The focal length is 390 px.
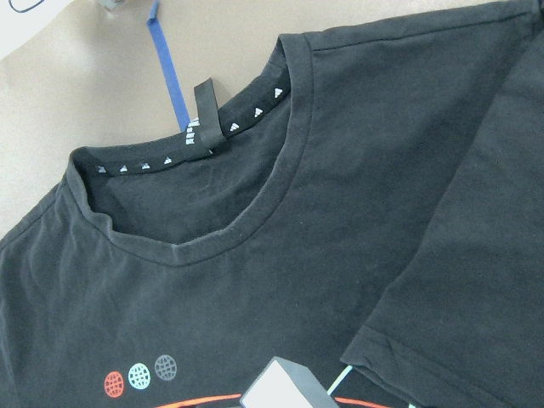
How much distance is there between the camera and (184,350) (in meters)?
0.270

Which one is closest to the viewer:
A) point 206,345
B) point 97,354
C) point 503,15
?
point 503,15

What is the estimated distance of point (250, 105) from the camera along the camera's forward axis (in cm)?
27.0

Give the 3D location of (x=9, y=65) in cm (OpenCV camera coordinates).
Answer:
(-24.2, -12.6, 35.9)

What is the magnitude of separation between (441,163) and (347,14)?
0.387 ft

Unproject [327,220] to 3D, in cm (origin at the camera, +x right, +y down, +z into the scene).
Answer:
(3.4, 1.1, 24.6)

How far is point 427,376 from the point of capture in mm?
213

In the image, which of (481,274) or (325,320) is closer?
(481,274)

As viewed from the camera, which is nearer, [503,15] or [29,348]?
[503,15]

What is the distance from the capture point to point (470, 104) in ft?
0.737

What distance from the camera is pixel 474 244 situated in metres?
0.205

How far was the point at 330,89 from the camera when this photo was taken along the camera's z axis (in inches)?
9.89

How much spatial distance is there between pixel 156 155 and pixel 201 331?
0.131m

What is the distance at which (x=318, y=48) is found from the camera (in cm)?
25.3

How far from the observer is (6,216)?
1.119 ft

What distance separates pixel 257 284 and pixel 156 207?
0.095 m

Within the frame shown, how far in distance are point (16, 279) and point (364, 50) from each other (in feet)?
1.047

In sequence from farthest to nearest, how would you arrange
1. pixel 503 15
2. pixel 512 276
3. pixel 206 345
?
pixel 206 345 > pixel 503 15 > pixel 512 276

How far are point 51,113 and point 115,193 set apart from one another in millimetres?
104

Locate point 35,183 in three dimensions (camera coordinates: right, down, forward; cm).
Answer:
(-20.2, -1.7, 33.4)

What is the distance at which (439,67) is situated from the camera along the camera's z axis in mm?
233

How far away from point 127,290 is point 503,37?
29.2 centimetres

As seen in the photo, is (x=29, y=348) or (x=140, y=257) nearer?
(x=140, y=257)
